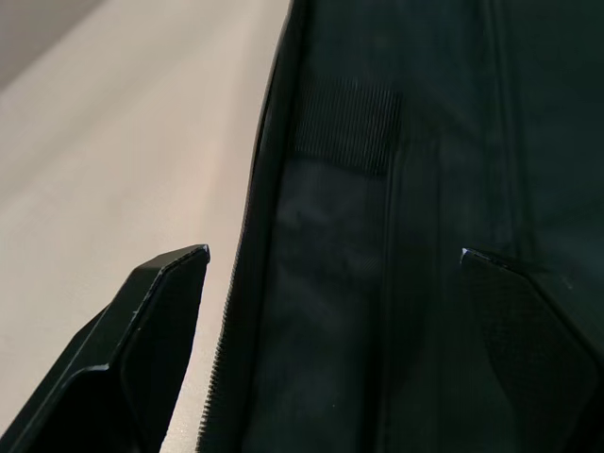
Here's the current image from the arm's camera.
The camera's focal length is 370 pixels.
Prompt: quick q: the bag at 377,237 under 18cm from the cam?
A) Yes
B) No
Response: A) Yes

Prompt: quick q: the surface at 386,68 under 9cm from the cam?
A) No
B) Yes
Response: A) No

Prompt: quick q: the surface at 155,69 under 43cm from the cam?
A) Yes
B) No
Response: A) Yes

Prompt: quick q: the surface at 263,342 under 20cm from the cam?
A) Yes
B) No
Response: A) Yes

